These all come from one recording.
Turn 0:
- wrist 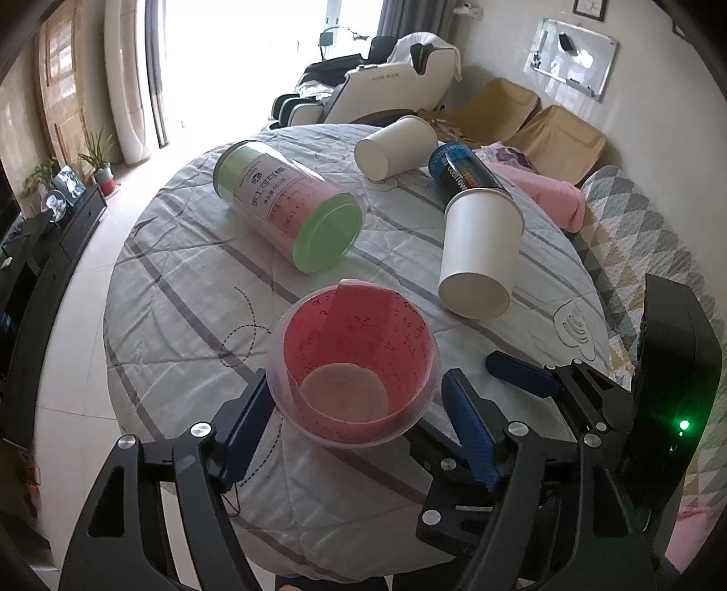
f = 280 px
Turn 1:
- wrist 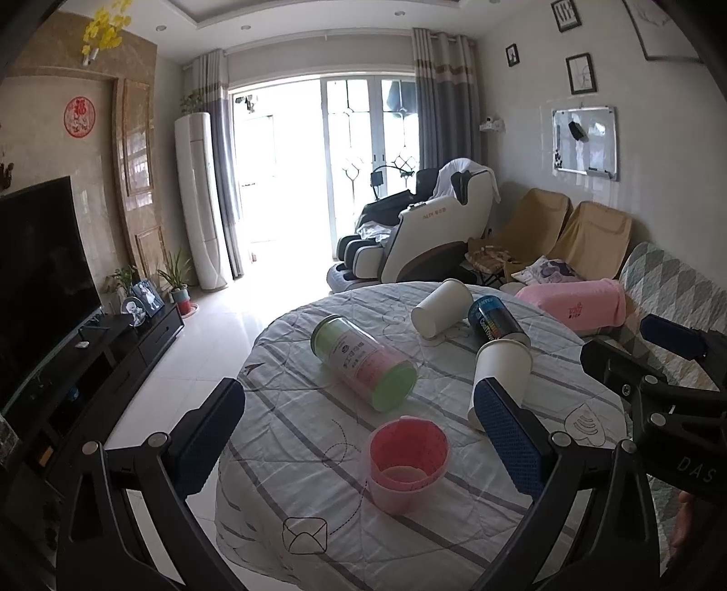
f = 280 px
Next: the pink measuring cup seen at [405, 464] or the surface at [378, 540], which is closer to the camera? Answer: the surface at [378, 540]
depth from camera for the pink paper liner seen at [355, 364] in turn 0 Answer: about 16.3cm
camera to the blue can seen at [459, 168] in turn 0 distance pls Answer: about 26.0cm
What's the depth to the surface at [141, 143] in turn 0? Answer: about 154.3cm
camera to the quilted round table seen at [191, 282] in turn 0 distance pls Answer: about 18.7cm
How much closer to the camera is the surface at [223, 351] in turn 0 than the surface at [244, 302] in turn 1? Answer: 203.2cm
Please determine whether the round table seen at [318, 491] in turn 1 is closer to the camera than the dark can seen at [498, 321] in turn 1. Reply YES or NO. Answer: YES
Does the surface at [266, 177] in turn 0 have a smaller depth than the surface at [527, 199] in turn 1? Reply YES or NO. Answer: YES
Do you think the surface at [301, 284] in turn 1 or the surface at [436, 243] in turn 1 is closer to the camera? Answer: the surface at [436, 243] in turn 1
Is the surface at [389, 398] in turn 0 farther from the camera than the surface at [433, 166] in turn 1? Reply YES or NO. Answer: NO
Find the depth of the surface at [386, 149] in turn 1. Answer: about 265.8cm
